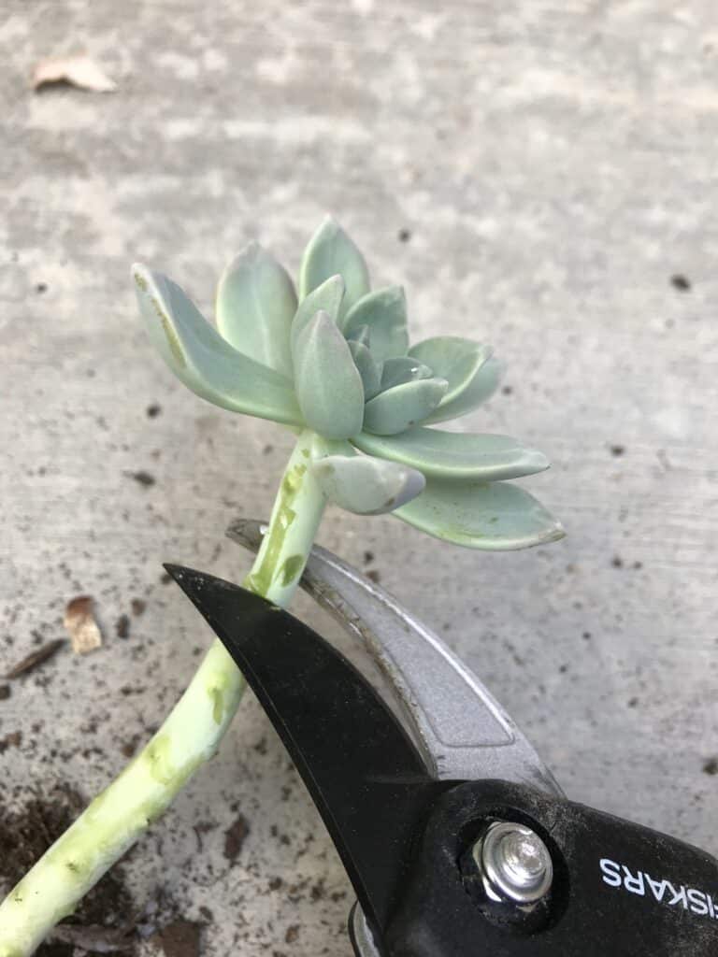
What would a ruler say the metal pruner jaw is, lengthwise in millimetres? No need to be exact. Answer in JSON. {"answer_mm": 56}
width of the silver metal bolt in millimetres? No need to be exact. Answer in JSON. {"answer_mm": 10}
I wonder which is bigger, the rosette succulent crown or the pointed succulent leaf at x=455, y=453. Answer in JSON. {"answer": "rosette succulent crown"}
Find the distance between the black pruner blade at x=328, y=736 and the camera. (in millimetres) No need to be exact. Answer in JSON. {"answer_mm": 166}
